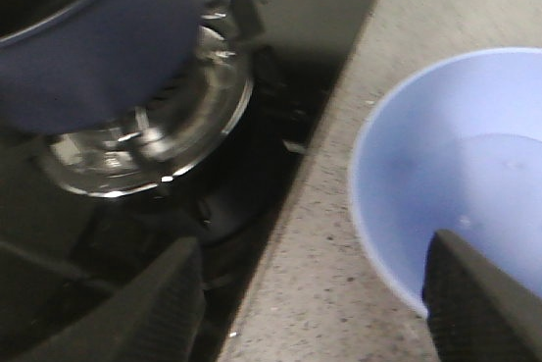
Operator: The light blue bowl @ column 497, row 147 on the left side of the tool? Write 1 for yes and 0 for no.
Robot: 0
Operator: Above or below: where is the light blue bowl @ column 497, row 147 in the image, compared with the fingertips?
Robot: above
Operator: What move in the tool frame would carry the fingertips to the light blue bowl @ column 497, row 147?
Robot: 10.9 cm to the right, 3.5 cm down, 16.6 cm forward
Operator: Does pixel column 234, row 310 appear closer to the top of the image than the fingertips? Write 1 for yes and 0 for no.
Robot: 0
